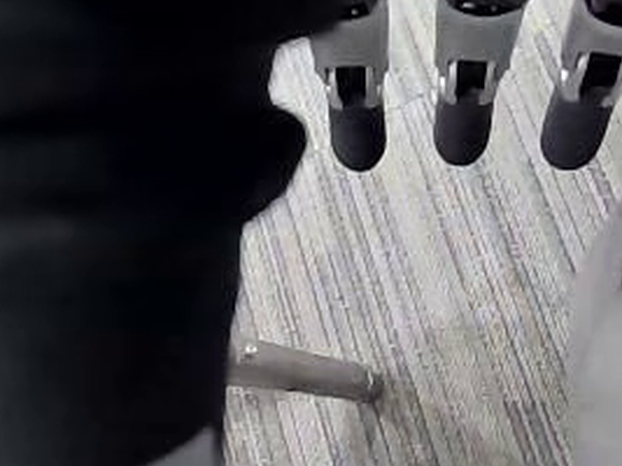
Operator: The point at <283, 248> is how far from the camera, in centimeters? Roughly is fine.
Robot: 68 centimeters
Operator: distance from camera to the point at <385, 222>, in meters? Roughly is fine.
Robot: 0.64 meters
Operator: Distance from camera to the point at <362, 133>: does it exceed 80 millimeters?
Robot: yes
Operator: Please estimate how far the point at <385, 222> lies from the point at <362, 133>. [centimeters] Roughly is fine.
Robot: 46 centimeters
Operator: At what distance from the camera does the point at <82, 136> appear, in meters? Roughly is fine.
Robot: 0.05 meters
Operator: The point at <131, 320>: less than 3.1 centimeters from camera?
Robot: no
